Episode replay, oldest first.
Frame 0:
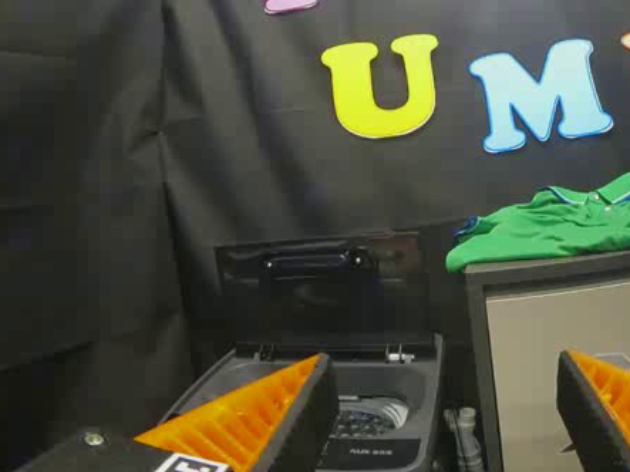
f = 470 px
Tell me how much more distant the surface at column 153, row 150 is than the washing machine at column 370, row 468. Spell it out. Seventy centimetres.
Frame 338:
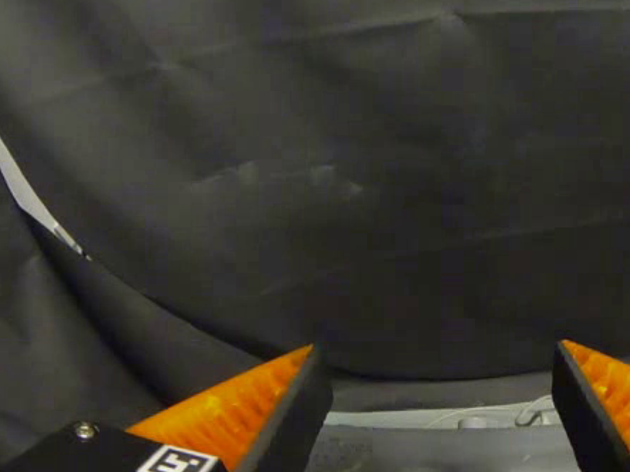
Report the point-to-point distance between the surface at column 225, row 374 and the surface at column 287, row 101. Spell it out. Sixty-two centimetres.
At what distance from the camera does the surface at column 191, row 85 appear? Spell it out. Fifty centimetres.
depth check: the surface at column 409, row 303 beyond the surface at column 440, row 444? Yep.
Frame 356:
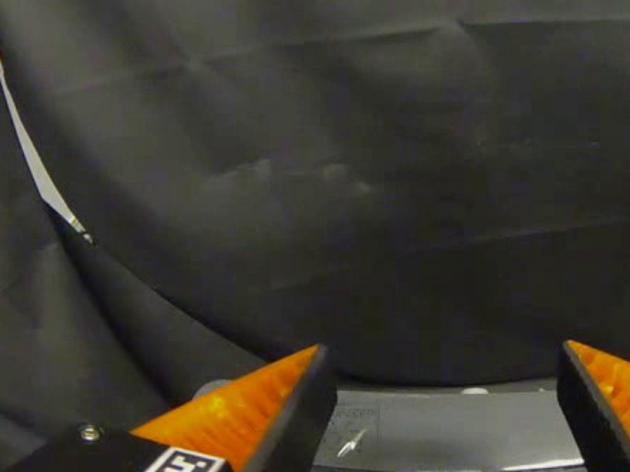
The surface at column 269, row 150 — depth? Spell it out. Sixty centimetres.
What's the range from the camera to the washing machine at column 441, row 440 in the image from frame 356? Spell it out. Thirty centimetres.
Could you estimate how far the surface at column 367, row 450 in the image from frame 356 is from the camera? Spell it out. Thirty-one centimetres.
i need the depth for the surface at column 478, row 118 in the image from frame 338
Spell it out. Fifty-one centimetres.
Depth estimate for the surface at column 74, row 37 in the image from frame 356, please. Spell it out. Forty-six centimetres.
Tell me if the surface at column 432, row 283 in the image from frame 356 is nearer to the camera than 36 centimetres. Nope.
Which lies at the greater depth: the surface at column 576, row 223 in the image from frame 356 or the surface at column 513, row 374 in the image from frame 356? The surface at column 513, row 374 in the image from frame 356.
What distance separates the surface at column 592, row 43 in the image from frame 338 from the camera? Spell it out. Forty-two centimetres.
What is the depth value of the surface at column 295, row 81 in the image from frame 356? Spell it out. Fifty-four centimetres.
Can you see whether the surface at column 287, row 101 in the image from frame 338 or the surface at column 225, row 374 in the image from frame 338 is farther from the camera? The surface at column 225, row 374 in the image from frame 338.
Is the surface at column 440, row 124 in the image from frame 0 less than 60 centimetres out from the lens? Nope.
